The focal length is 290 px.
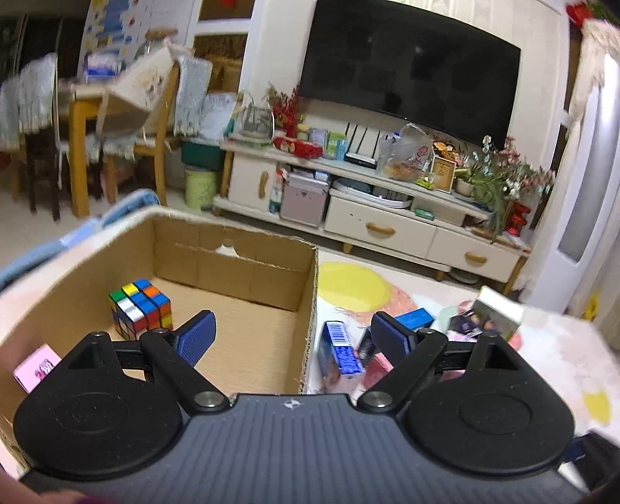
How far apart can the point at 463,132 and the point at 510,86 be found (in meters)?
0.428

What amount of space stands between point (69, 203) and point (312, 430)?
6.337 ft

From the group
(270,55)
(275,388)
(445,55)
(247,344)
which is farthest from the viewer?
(270,55)

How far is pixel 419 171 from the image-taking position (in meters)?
1.246

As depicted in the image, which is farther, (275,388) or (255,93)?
(255,93)

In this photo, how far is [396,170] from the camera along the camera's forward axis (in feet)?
4.123

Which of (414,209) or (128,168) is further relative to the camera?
(128,168)

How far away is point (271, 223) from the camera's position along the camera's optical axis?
1.488 metres

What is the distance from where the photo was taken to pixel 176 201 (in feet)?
5.239

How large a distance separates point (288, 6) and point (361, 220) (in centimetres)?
128.9

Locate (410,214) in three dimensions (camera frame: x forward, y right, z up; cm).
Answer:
(126.5, 49.8, 16.4)

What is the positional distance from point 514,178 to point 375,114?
0.833 metres

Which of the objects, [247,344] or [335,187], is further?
[335,187]

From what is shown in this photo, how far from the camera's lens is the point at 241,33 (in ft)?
4.319

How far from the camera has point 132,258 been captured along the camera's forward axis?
30.4 centimetres

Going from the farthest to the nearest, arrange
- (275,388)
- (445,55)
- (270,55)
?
(270,55) > (445,55) > (275,388)

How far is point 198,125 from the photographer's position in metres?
1.444

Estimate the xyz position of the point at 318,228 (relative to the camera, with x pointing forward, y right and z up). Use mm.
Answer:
(1376, 80, 103)

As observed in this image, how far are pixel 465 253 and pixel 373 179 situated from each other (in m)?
0.573

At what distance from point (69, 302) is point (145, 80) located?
130.0 cm

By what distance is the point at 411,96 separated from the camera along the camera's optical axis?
1263 mm

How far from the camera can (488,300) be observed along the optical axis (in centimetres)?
34.7

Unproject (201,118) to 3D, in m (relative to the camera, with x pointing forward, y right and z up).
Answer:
(1.459, -0.569, 0.746)
